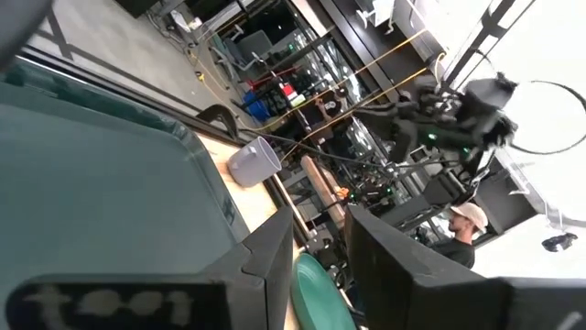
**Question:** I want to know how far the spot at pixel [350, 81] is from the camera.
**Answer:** About 4610 mm.

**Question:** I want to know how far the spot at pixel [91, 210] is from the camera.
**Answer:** About 270 mm.

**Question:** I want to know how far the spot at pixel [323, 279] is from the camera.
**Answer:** About 700 mm.

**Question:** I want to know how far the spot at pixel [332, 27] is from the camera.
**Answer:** About 4689 mm.

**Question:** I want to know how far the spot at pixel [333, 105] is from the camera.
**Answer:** About 4545 mm.

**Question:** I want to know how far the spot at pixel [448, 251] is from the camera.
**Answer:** About 2103 mm.

